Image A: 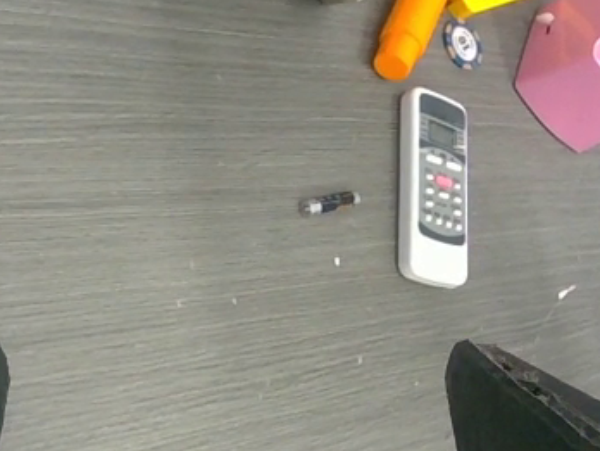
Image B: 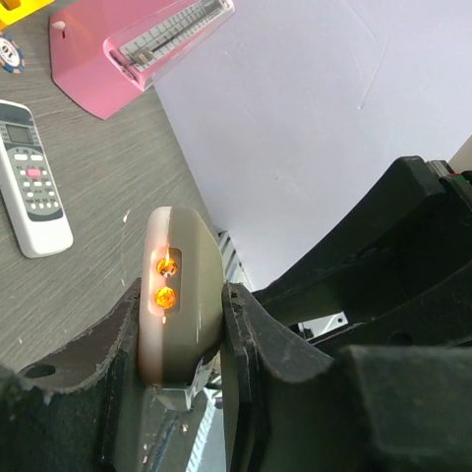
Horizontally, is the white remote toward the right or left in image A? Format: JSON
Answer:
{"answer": "right"}
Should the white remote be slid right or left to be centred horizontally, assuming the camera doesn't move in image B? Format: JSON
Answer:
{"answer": "right"}
